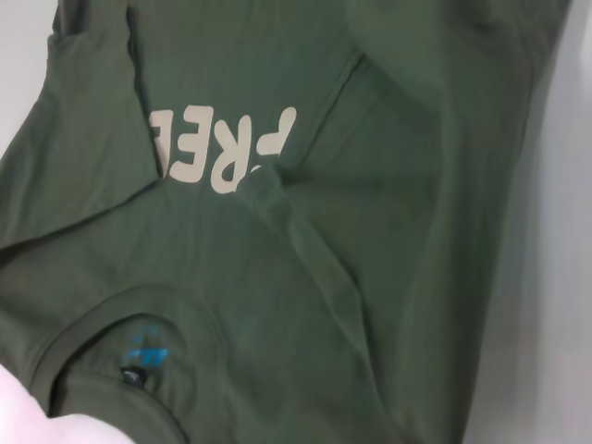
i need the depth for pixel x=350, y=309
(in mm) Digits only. 275
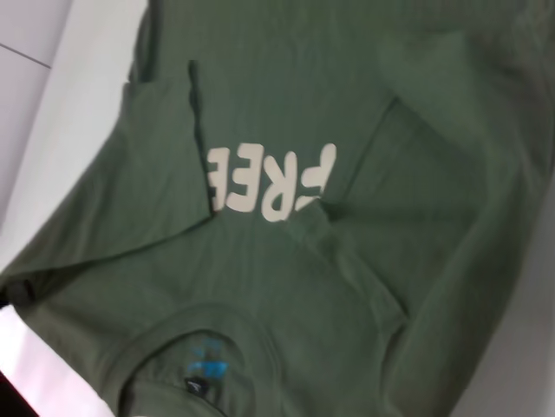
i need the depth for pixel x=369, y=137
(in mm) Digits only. 331
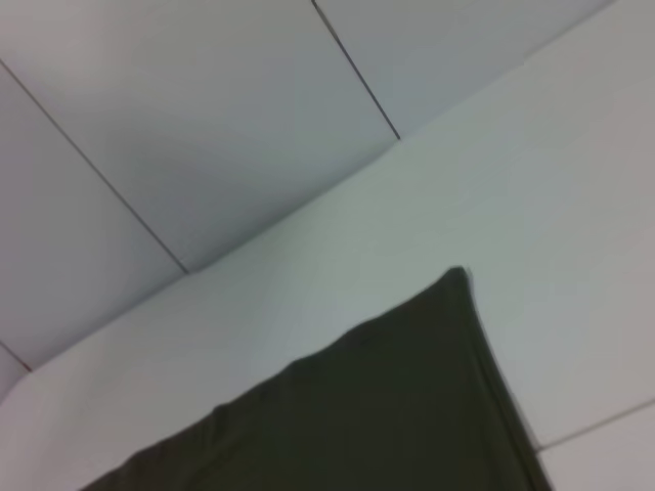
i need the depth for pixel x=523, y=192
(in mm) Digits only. 548
